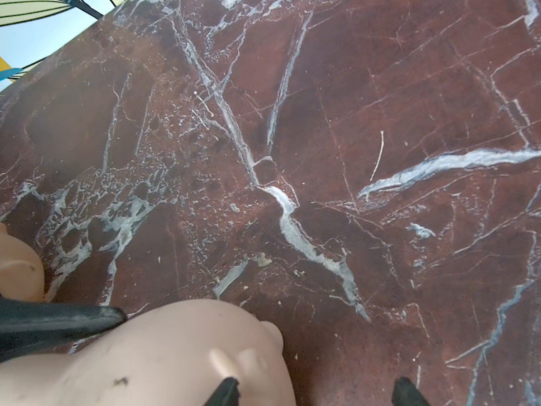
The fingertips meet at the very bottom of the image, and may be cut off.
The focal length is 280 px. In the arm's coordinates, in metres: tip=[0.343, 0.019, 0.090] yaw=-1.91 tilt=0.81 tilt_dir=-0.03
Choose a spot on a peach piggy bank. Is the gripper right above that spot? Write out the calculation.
Peach piggy bank: at (115, 399)
Where the gripper would land: (355, 363)
Gap right in the picture ≈ -0.062 m
Gap up in the picture ≈ -0.003 m
Picture right, in the arm's axes = (cos(yaw), sin(yaw)) = (cos(-1.91), sin(-1.91)) = (-0.333, -0.943)
Picture up, in the arm's axes = (-sin(yaw), cos(yaw)) = (0.943, -0.333)
Move = gap right * picture right + gap up * picture up = -0.062 * (-0.333, -0.943) + (-0.003) * (0.943, -0.333) = (0.018, 0.059) m
New position = tip + move = (0.343, 0.019) + (0.018, 0.059) = (0.361, 0.078) m
Distance to move = sqrt(0.018^2 + 0.059^2) = 0.062 m
Lined up (within 0.02 m)? 0.062 >= 0.02, so no
